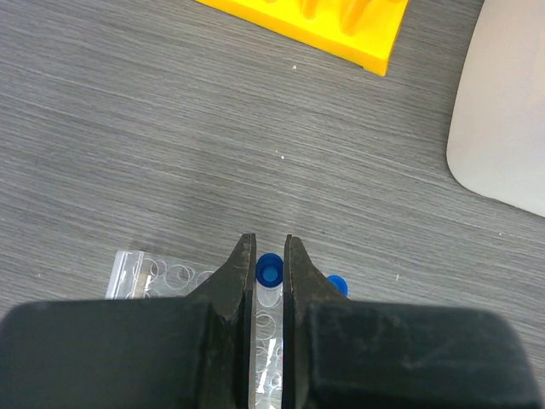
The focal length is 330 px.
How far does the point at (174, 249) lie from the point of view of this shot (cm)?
23.3 centimetres.

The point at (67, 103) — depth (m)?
0.241 metres.

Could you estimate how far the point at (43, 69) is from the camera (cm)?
24.3 centimetres.

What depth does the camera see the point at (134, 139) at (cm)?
24.1 centimetres.

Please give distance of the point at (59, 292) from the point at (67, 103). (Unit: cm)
13.5 centimetres.

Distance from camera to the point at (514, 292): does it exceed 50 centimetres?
Nope.

